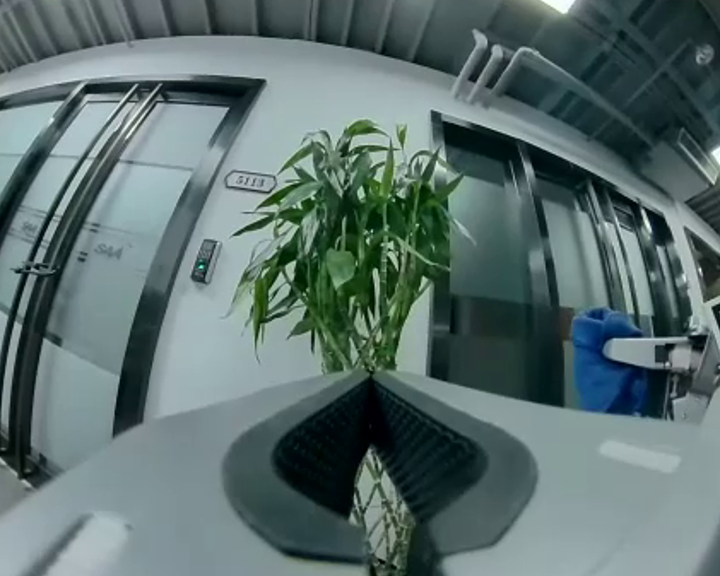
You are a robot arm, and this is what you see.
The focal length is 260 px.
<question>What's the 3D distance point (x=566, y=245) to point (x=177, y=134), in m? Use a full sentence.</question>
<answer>The straight-line distance between point (x=566, y=245) and point (x=177, y=134) is 2.6m.</answer>
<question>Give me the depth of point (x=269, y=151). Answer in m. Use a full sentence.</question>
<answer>The distance from the camera to point (x=269, y=151) is 1.2m.</answer>
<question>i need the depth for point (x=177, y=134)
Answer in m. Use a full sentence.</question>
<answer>In camera coordinates, point (x=177, y=134) has a depth of 1.2m.</answer>
